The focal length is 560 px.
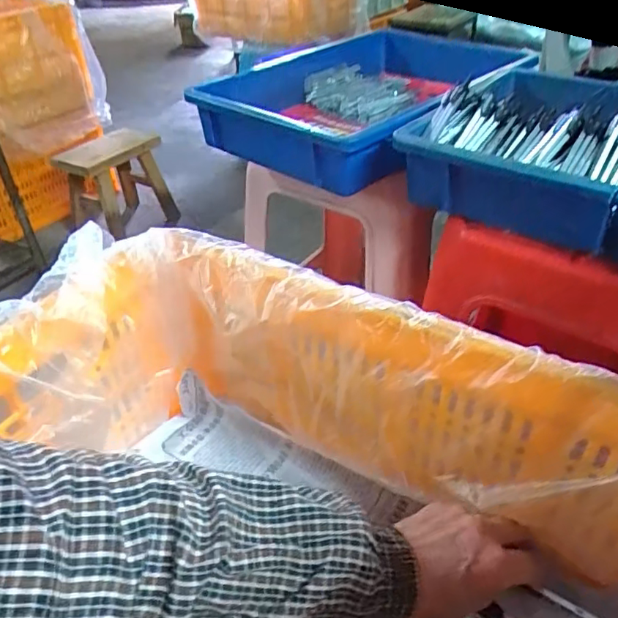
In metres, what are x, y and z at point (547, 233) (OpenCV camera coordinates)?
(0.214, -0.068, 0.502)

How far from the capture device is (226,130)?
2.391ft

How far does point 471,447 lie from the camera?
1.283 ft

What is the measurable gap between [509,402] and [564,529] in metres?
0.12

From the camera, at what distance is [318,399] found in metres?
0.45

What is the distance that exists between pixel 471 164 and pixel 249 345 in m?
0.27

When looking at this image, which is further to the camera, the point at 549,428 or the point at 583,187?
the point at 583,187

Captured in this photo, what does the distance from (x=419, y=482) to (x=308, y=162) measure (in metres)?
0.37

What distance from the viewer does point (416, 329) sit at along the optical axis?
36.3 cm

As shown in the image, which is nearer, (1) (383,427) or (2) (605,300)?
(1) (383,427)

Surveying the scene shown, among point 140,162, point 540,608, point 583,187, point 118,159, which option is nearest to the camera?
point 540,608

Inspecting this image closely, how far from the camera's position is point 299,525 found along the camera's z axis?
326 millimetres

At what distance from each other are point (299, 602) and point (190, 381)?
10.55 inches

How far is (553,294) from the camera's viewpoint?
0.54 metres

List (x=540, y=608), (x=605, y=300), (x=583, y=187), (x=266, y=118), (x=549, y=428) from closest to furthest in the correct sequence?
(x=549, y=428) → (x=540, y=608) → (x=583, y=187) → (x=605, y=300) → (x=266, y=118)

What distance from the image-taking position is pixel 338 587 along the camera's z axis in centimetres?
31.2

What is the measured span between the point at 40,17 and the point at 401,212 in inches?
52.60

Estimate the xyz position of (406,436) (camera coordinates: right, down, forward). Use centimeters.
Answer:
(7.3, 9.6, 41.8)

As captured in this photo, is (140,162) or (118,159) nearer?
(118,159)

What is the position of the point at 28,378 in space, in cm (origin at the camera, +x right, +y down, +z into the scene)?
(-19.4, 4.8, 38.6)

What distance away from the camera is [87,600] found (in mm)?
244

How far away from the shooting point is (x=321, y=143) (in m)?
0.59

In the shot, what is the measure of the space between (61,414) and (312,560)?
0.21 m
